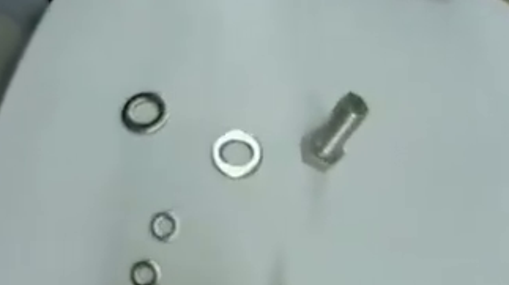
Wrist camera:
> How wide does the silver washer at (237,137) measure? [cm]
3.4
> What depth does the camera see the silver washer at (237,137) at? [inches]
9.3
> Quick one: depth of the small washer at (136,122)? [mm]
233
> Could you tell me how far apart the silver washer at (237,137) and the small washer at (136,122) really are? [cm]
7.5
